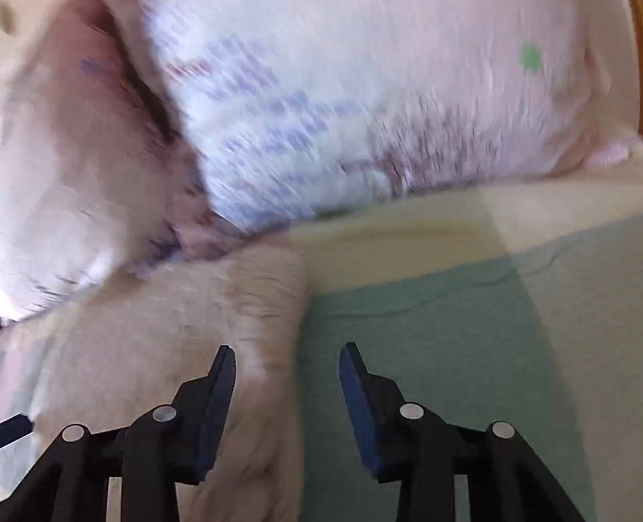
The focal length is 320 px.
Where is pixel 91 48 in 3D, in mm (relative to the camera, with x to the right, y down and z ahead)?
(-212, -212, 190)

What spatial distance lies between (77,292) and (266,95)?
35.0 centimetres

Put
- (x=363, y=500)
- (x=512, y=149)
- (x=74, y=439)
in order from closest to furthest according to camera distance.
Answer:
(x=74, y=439)
(x=363, y=500)
(x=512, y=149)

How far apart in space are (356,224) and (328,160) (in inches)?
2.23

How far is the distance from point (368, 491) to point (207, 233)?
260 mm

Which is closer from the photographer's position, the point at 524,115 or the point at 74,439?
the point at 74,439

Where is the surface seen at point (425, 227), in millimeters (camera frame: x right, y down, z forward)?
(79, -25, 229)

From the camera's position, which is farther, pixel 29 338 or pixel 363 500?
pixel 29 338

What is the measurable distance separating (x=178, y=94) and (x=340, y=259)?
20.2 centimetres

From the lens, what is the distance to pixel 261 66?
0.642ft

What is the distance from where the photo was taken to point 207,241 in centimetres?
29.4

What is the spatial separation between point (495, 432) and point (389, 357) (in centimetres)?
10.7

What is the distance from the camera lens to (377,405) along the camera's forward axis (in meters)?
0.082

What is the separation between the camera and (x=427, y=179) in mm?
241

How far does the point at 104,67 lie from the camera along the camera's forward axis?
8.16 inches

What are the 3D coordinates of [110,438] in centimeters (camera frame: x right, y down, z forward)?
(-5.7, 4.9, 6.2)

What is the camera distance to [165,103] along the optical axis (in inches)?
9.72

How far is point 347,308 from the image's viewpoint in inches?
8.14

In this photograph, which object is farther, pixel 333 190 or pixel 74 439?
pixel 333 190

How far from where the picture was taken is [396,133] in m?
0.216

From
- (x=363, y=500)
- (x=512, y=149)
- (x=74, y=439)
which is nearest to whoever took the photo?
(x=74, y=439)

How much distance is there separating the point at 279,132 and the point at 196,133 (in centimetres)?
8.1

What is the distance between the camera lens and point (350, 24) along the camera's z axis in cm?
16.5
